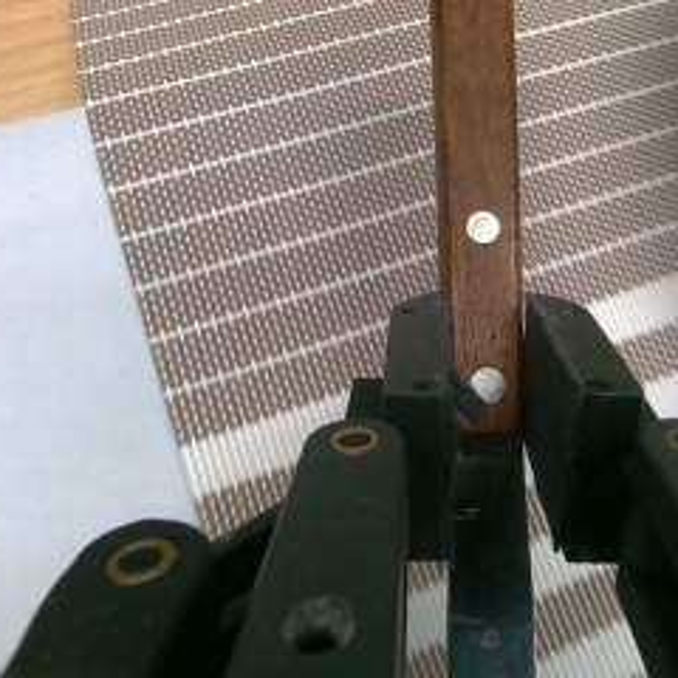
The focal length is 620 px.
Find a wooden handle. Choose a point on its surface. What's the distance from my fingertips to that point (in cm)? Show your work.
Where the fingertips would meet: pixel (478, 350), depth ~ 11.2 cm
Wooden handle: pixel (487, 60), depth ~ 10.4 cm
Ahead = object depth - fingertip depth = 10.4 - 11.2 = -0.8 cm
Right of the fingertips ~ 0.1 cm
Down from the fingertips ~ -4.9 cm
Distance = sqrt(ahead**2 + right**2 + down**2) = sqrt((-0.8)**2 + 0.1**2 + (-4.9)**2) = 5.0 cm
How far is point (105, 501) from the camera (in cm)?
12.9
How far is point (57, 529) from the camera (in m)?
0.127
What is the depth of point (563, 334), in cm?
8.9
